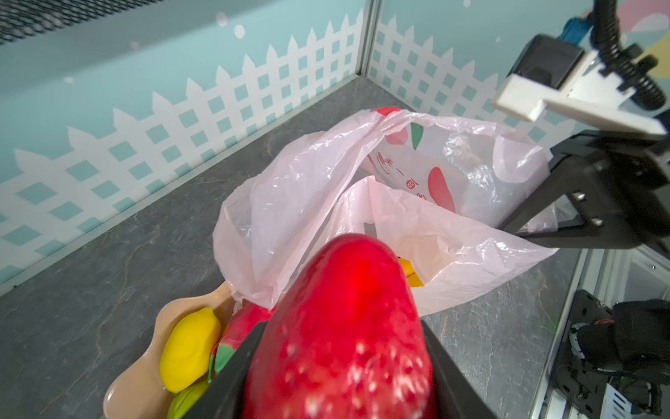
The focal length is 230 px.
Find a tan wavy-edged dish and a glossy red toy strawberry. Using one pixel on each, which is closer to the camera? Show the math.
Tan wavy-edged dish: at (138, 397), depth ≈ 28.7 cm
Glossy red toy strawberry: at (340, 361), depth ≈ 5.7 cm
Depths: 5.7 < 28.7
Closer to the camera: glossy red toy strawberry
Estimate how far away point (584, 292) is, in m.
0.462
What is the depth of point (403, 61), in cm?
68.4
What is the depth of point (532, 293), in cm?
45.6
